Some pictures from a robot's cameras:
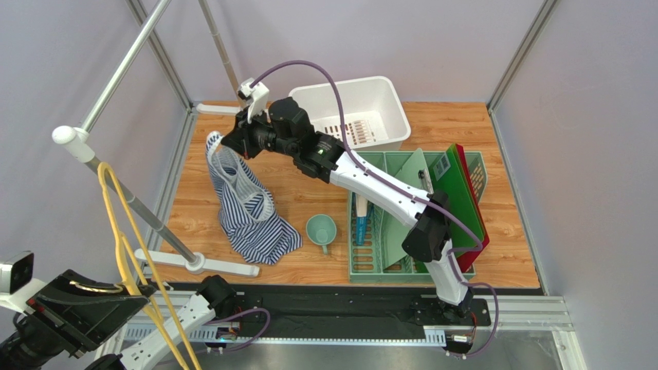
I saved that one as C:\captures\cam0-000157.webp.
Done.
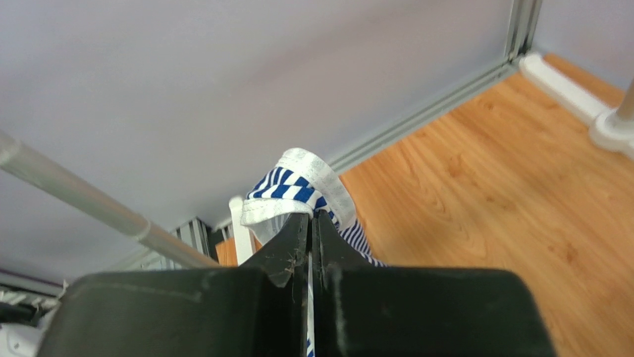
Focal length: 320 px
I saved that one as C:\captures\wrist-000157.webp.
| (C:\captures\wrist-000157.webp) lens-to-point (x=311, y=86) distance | 53.0 cm. |
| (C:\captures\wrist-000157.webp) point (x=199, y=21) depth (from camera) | 40.1 cm. |
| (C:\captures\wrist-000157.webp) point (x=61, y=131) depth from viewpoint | 43.1 cm. |
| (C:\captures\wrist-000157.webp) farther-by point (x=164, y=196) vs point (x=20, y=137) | 15.9 cm. |
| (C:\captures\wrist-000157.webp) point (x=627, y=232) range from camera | 39.5 cm. |
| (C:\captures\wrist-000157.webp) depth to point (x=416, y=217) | 49.8 cm. |
